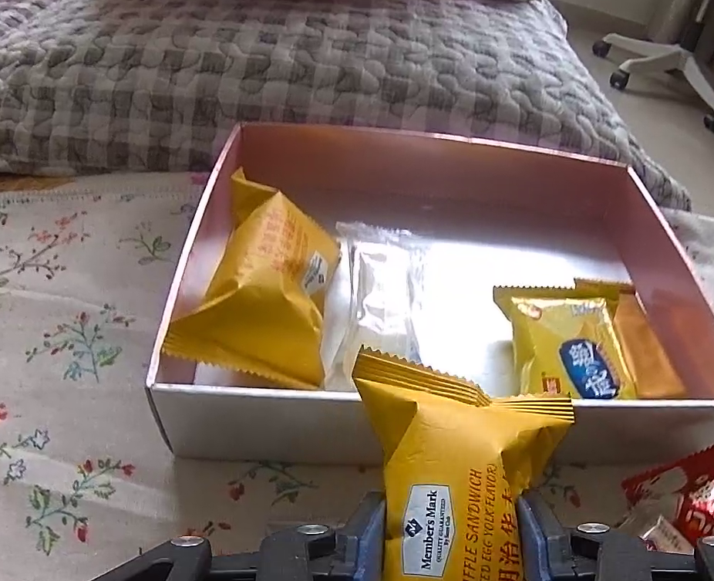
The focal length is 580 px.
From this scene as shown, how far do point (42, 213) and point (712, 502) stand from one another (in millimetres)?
391

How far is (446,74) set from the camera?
0.370m

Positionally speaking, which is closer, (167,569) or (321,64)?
(167,569)

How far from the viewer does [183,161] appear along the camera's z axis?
1.219ft

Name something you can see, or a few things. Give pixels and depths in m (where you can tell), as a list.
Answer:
- yellow-blue packet [569,345]: 0.242 m
- grey quilted cushion [272,63]: 0.360 m
- clear white packet [378,288]
- red-white wrapper [696,504]: 0.186 m
- yellow waffle sandwich pack [464,512]: 0.126 m
- pink box [277,422]: 0.204 m

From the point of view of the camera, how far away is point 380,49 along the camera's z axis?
37.6cm

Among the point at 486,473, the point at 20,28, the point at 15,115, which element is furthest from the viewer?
the point at 20,28

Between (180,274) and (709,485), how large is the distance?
9.27 inches

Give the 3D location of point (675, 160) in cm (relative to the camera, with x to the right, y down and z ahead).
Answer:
(77.7, -35.1, 125.9)

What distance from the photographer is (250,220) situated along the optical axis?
253 mm

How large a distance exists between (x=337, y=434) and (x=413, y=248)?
14.6cm

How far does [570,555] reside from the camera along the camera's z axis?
9.1 cm

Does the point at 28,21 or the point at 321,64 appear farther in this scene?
the point at 28,21

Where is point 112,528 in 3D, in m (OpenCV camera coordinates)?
(-0.098, 0.087, 0.196)

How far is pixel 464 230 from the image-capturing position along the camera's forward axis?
1.123 feet

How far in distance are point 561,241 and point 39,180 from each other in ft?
1.158

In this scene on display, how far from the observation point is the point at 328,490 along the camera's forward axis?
218mm

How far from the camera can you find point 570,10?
6.656 ft
